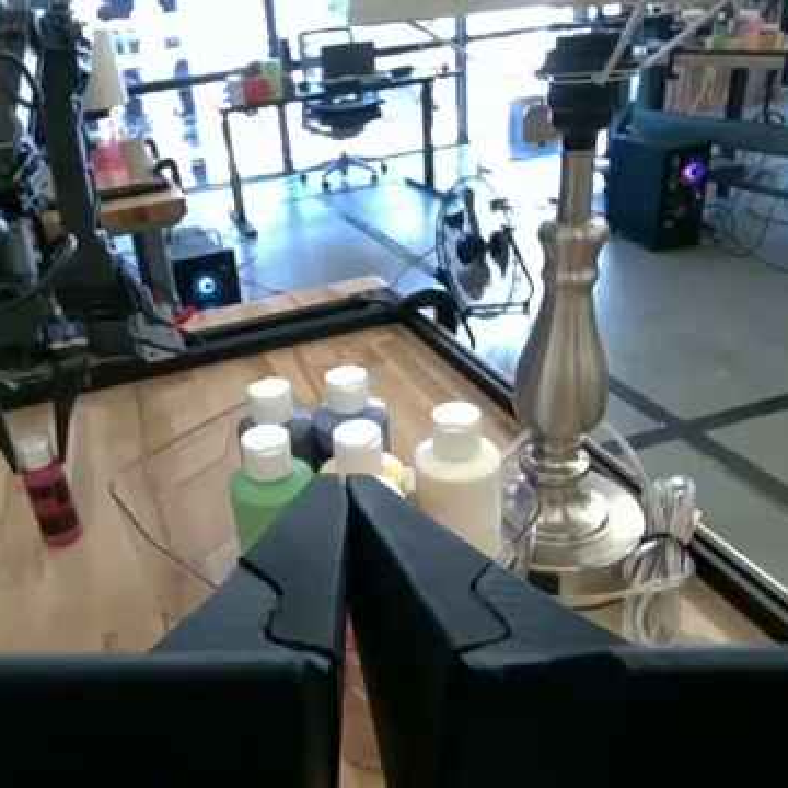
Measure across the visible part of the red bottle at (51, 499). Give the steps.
Actual size ≈ 10.0 cm
Opposite edges: (30, 436), (67, 546)
Size in pixels = sqrt((67 - 30)^2 + (546 - 436)^2) = 116 px
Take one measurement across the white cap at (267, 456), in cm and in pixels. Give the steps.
Actual size ≈ 3.0 cm
Opposite edges: (267, 425), (267, 480)
Size in pixels = 480 - 425 = 55 px
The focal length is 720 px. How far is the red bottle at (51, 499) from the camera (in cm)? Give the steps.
Distance = focal length * actual size / size in pixels = 720 * 10.0 / 116 = 62.1 cm
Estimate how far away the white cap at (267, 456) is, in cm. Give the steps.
Distance = focal length * actual size / size in pixels = 720 * 3.0 / 55 = 39.3 cm
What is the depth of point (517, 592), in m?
0.069
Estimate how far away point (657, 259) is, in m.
3.207
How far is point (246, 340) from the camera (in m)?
0.896
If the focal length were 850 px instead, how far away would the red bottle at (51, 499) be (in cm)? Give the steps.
Distance = focal length * actual size / size in pixels = 850 * 10.0 / 116 = 73.3 cm
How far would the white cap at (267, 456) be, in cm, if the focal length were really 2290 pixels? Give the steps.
Distance = focal length * actual size / size in pixels = 2290 * 3.0 / 55 = 124.9 cm
